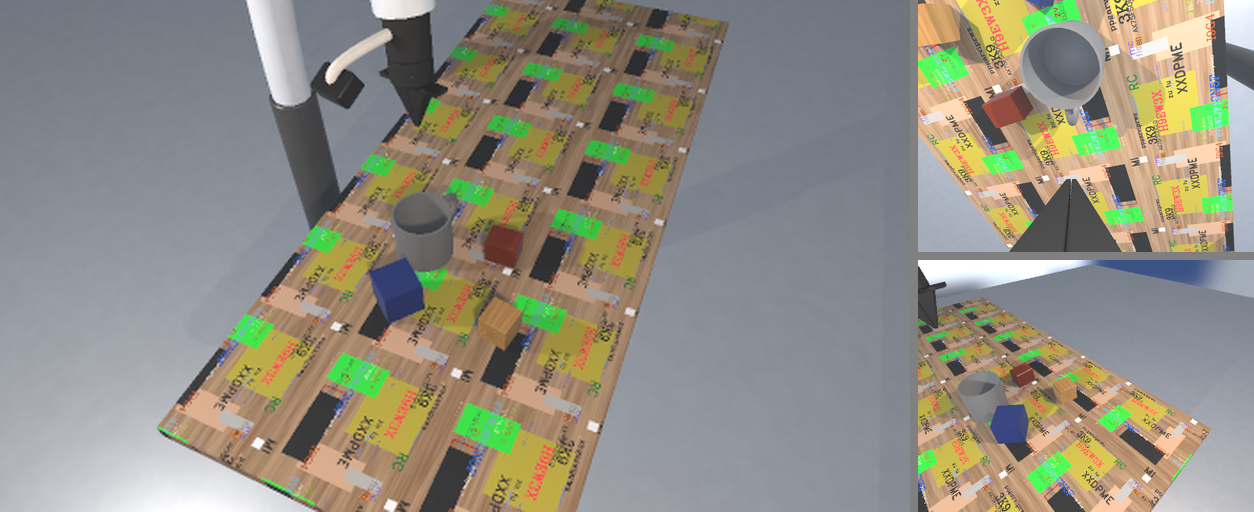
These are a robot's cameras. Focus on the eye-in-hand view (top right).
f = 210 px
the spot at (1107, 224) distance from lens (mm) = 448
camera-to-mug at pixel (1063, 66) distance (mm) = 293
the cube at pixel (936, 25) z distance from camera (mm) = 254
